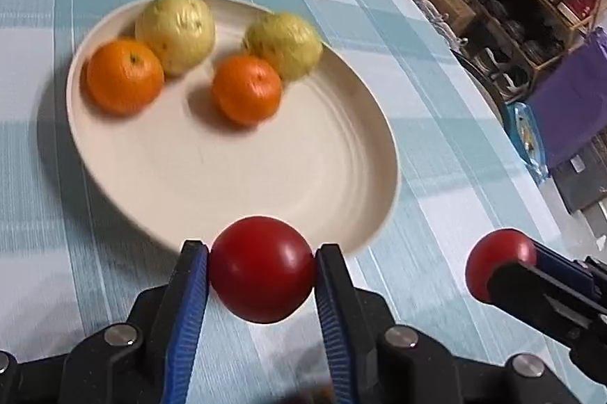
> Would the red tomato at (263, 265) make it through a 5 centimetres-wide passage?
Yes
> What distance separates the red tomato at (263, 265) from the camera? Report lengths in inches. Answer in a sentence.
Relative to the camera, the red tomato at (263, 265) sits at a depth of 4.5 inches.
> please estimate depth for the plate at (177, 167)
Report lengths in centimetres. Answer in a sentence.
The z-distance from the camera to the plate at (177, 167) is 21.8 centimetres.
